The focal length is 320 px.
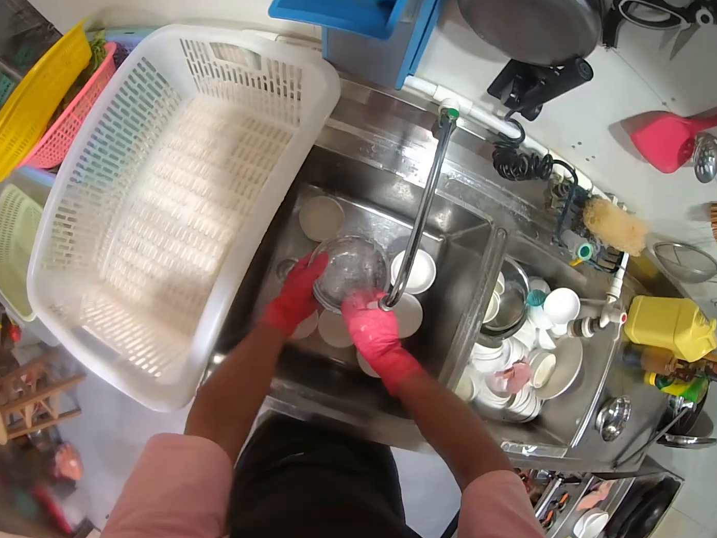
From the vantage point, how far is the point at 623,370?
2.098ft

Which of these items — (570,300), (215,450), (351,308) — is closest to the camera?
(215,450)

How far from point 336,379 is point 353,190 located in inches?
19.96

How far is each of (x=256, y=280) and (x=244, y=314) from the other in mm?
95

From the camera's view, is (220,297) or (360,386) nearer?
(220,297)

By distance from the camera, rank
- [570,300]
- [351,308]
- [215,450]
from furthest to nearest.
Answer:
[570,300]
[351,308]
[215,450]

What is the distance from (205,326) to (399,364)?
295 mm

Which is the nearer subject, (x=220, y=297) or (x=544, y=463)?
(x=220, y=297)

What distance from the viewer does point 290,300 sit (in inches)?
21.32

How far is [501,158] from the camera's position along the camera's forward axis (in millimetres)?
445

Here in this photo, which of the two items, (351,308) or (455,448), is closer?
(455,448)

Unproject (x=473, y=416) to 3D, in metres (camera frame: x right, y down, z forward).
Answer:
(0.149, 0.189, 0.358)

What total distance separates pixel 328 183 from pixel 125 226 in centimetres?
52.8

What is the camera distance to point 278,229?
823 mm

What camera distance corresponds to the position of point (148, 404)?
1.075 feet

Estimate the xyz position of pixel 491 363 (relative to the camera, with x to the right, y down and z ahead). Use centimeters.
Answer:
(37.1, 26.1, 79.7)

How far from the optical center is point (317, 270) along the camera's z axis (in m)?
0.581

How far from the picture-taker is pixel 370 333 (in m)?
0.535

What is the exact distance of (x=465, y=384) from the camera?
0.808 metres

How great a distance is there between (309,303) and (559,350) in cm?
80.4

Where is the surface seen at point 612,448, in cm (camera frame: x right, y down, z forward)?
(88.1, 60.2, 68.4)

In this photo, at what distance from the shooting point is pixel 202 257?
1.725 feet

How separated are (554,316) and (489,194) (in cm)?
42.2
